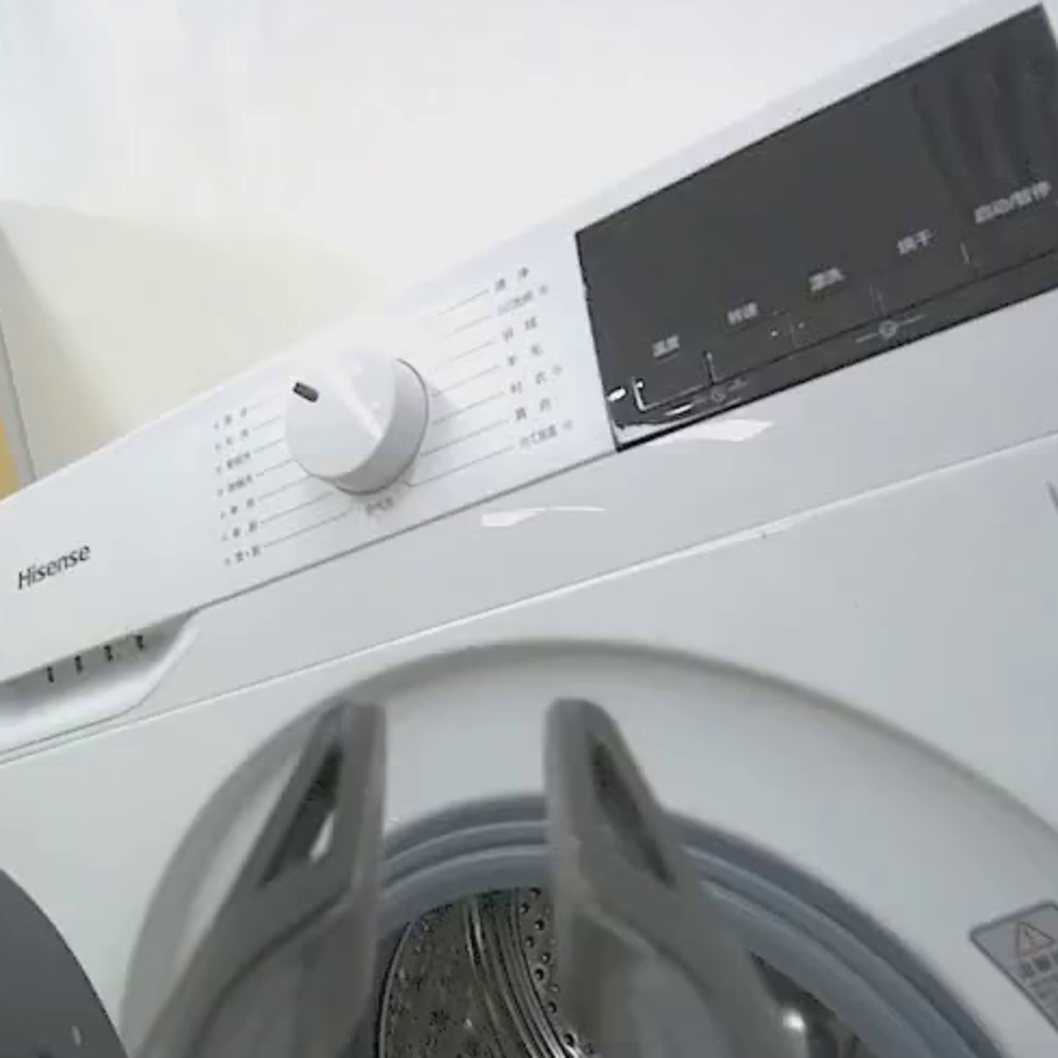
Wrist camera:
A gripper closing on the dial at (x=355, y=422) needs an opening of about 5.3 centimetres.
